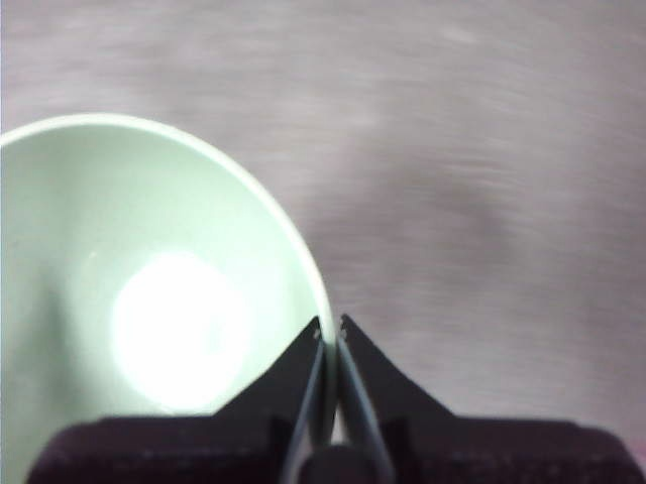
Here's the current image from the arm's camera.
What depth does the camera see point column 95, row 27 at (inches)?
18.5 inches
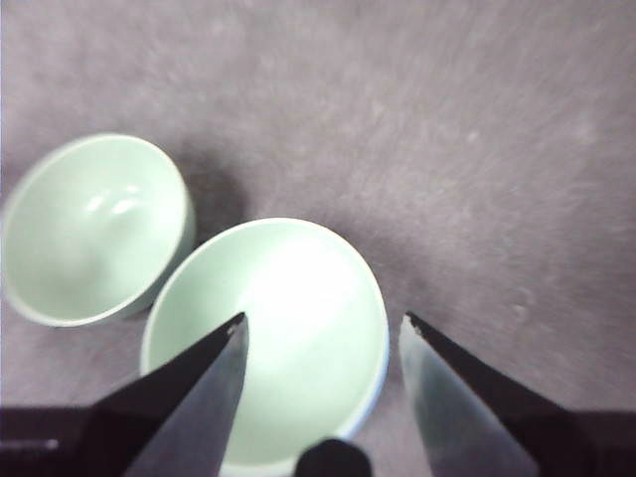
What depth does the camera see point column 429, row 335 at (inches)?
4.5 inches
